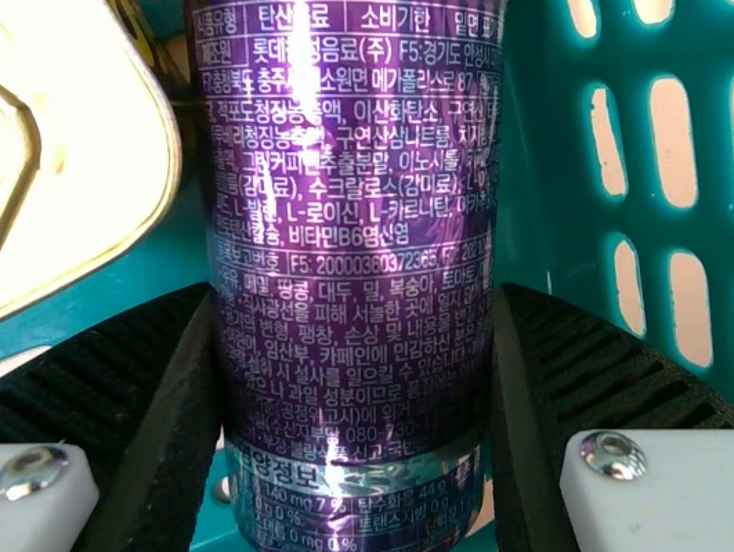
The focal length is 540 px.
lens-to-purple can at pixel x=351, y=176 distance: 84 millimetres
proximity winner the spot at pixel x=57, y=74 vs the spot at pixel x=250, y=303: The spot at pixel x=57, y=74
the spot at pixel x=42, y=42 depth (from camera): 73 millimetres
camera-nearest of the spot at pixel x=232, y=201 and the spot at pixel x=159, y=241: The spot at pixel x=232, y=201
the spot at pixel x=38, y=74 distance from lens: 75 millimetres
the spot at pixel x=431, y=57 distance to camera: 82 millimetres
